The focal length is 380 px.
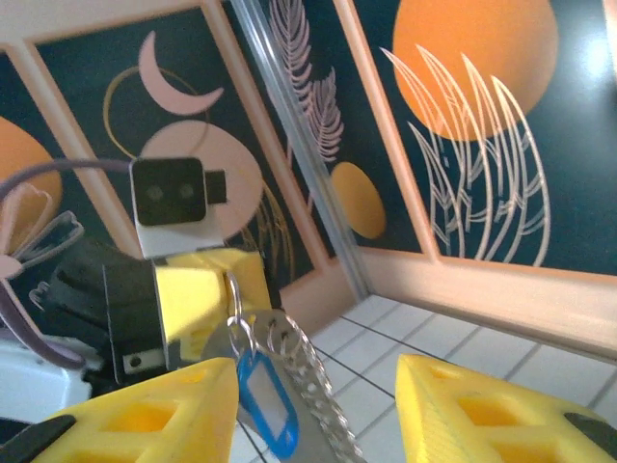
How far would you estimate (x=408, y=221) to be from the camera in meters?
0.718

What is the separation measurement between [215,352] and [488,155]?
1.566 feet

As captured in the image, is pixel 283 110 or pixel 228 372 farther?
pixel 283 110

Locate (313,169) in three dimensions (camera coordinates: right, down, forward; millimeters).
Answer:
(13, -151, 868)

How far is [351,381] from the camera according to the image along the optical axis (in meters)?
0.646

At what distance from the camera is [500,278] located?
0.593 metres

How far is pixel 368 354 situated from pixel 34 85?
74.6cm

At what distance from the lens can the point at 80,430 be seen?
0.061 m

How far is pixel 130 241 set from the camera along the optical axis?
0.719 meters

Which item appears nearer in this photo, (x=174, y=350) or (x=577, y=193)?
(x=174, y=350)

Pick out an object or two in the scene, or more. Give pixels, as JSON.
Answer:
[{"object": "keyring", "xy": [307, 381]}]

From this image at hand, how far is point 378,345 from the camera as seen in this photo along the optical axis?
2.320ft

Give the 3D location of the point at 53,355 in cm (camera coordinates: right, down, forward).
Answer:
(-17.6, 8.3, 26.0)

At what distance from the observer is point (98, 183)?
690 mm

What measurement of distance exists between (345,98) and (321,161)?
7.35 inches

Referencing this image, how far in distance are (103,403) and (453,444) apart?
61mm

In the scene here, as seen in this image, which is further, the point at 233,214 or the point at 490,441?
the point at 233,214

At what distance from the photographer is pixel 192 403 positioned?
0.068 meters
